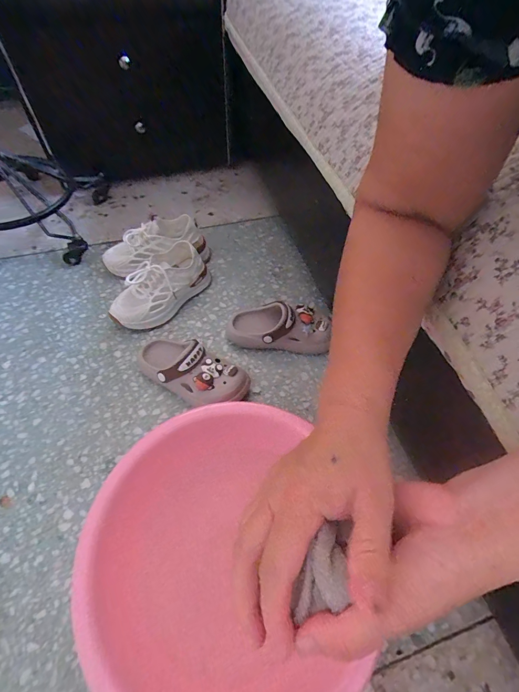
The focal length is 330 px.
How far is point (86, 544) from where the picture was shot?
37.4 cm

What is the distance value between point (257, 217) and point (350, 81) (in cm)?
51.5

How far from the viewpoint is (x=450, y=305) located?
0.272 metres

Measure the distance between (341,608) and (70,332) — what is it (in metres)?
0.675

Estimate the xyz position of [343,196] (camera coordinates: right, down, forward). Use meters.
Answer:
(0.097, -0.172, 0.380)

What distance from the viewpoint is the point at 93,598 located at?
0.352 metres

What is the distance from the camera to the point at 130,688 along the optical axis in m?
0.314

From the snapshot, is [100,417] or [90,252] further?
[90,252]

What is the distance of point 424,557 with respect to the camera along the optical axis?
0.549ft

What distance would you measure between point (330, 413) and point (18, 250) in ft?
2.980

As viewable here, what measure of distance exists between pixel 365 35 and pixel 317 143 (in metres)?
0.164

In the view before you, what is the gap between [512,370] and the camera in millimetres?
226

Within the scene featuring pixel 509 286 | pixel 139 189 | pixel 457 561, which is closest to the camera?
pixel 457 561

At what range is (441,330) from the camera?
0.277m

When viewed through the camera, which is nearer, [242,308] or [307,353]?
[307,353]

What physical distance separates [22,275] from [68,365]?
0.991ft

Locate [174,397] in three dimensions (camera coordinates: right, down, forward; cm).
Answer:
(-15.0, 9.1, 58.4)

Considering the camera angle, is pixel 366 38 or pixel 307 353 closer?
pixel 366 38

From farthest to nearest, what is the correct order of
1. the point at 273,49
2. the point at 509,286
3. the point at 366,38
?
the point at 273,49
the point at 366,38
the point at 509,286

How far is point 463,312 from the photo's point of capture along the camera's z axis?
26.2 cm

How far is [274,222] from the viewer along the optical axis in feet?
2.911

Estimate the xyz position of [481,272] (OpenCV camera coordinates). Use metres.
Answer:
(0.172, -0.057, 0.255)

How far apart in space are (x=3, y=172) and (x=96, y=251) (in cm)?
24.8
